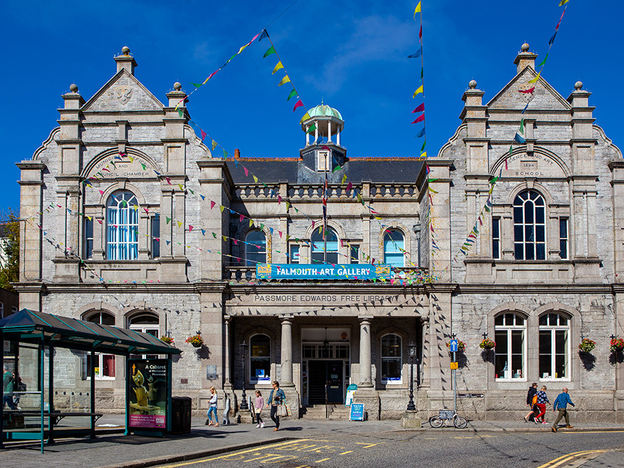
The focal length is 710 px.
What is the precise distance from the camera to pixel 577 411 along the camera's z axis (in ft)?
87.1

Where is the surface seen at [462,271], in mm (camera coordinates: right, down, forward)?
(5890, 1486, 27840)

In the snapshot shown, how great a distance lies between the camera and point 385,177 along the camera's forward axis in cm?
3501

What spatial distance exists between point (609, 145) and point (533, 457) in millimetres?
16311

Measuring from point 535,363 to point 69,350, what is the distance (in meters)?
17.4

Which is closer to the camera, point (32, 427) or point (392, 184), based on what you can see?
point (32, 427)

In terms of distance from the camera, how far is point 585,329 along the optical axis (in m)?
27.3

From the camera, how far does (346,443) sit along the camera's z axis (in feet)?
63.7

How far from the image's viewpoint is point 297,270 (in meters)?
27.9

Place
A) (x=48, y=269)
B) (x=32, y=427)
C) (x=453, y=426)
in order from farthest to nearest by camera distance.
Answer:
(x=48, y=269), (x=453, y=426), (x=32, y=427)

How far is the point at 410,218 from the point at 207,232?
891 cm

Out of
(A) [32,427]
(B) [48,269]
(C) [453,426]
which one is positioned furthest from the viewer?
(B) [48,269]

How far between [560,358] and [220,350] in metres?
13.2

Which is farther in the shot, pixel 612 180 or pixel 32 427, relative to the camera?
pixel 612 180

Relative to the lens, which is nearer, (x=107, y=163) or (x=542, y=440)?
(x=542, y=440)

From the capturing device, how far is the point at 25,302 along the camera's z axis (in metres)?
28.0

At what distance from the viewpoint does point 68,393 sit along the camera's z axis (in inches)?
713

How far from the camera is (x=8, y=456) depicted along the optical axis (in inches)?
577

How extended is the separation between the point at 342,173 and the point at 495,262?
9.95 meters

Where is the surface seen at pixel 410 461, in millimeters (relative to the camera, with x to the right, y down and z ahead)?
(2179, 5042, 15759)

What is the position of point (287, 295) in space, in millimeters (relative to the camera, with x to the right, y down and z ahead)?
(-965, 2402, 28032)

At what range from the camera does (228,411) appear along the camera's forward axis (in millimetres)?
25342

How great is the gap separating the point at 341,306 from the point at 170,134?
9874 millimetres
